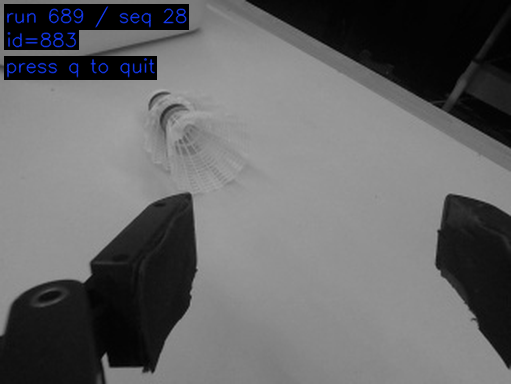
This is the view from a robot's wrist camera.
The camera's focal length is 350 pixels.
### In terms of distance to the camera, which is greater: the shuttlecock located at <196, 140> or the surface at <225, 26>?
the surface at <225, 26>

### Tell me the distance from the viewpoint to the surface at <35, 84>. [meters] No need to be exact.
~0.32 metres

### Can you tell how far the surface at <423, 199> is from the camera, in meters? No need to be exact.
~0.30 metres

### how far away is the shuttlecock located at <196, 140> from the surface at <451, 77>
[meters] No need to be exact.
~1.62 metres

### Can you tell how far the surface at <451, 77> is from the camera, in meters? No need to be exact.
~1.51 metres

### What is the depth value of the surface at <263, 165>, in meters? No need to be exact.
~0.30 metres

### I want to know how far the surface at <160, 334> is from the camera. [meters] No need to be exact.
~0.07 metres

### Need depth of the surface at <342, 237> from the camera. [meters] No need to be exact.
~0.26 metres

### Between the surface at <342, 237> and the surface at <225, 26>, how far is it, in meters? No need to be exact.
~0.35 metres

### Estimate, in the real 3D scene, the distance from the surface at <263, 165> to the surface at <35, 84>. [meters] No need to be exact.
~0.21 metres

